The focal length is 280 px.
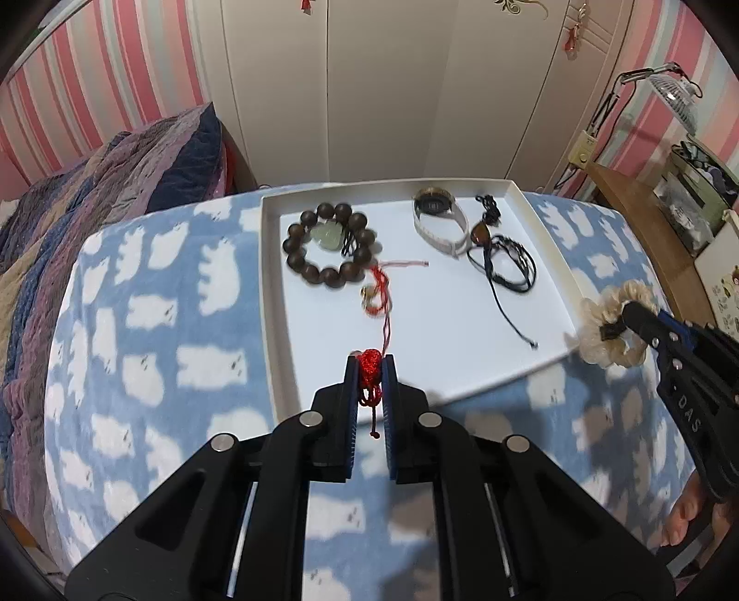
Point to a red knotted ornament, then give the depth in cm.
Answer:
(370, 365), 11.0 cm

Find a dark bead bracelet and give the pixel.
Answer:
[330, 245]

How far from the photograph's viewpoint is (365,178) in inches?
43.91

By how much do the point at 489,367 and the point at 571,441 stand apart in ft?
0.43

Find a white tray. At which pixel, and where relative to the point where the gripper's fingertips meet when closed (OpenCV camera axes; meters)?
(277,287), offset (-0.088, -0.042, 0.134)

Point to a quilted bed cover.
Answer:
(93,194)

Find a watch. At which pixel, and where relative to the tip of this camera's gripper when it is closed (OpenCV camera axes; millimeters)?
(439, 222), offset (83, -121, 195)

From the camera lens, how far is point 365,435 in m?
0.21

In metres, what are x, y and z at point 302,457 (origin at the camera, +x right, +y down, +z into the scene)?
(-0.016, 0.040, 0.060)

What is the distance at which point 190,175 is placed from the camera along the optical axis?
0.66 meters

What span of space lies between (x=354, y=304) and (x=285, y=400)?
10.7 centimetres

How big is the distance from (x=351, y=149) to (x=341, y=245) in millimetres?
848

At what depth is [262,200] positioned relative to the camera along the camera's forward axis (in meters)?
0.28

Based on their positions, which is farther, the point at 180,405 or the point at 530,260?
the point at 530,260

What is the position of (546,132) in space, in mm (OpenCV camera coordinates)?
(769, -703, 915)

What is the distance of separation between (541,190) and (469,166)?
496 mm

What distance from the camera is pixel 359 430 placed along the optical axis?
0.21m

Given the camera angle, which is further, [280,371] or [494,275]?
[494,275]

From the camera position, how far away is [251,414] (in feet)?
0.69

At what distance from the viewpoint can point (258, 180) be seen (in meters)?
1.03

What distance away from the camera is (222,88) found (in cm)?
65.7

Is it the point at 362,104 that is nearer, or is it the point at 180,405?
the point at 180,405

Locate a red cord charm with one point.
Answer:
(377, 296)
